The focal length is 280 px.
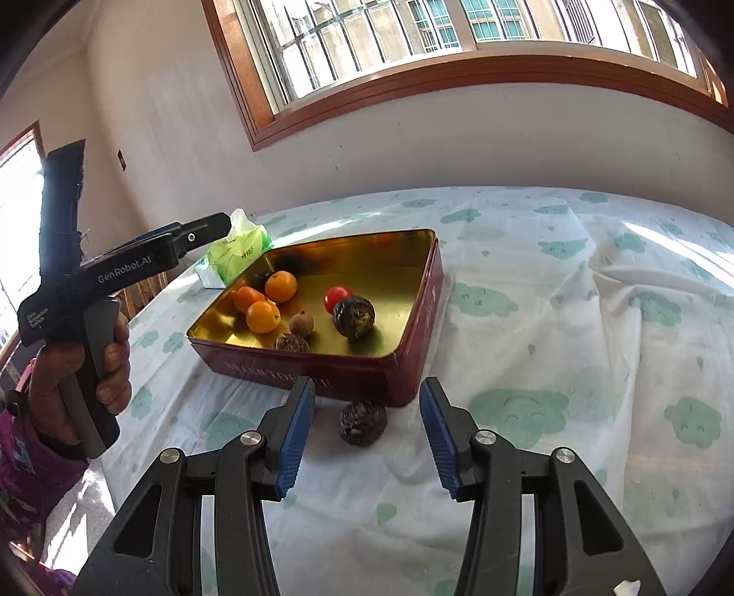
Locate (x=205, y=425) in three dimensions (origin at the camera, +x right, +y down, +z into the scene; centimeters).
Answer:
(-14.9, 10.5, 21.6)

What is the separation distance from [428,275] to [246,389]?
193 millimetres

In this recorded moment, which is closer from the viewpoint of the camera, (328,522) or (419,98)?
(328,522)

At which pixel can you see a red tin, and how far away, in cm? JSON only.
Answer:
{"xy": [404, 367], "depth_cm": 16.9}

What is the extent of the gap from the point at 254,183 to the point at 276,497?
1.130m

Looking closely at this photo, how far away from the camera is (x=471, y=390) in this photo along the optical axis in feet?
0.575

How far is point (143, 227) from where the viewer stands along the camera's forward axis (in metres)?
2.044

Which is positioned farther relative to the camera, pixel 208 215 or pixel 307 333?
pixel 208 215

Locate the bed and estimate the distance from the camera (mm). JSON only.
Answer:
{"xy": [574, 321], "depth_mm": 183}

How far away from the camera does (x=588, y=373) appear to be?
0.147 m

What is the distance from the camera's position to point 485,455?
6.7 centimetres

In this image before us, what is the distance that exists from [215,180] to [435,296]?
126.3cm

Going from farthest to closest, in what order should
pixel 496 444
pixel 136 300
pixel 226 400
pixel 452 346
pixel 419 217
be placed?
pixel 136 300 → pixel 419 217 → pixel 226 400 → pixel 452 346 → pixel 496 444

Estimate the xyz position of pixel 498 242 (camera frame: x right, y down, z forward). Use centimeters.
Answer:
(16.4, -8.6, 31.5)

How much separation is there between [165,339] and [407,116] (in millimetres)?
692

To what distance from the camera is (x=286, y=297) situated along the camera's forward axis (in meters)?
0.332

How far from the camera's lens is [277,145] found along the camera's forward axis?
792mm

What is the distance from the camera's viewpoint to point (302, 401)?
0.316ft

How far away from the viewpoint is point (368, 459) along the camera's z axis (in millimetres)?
161

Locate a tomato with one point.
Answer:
(337, 298)
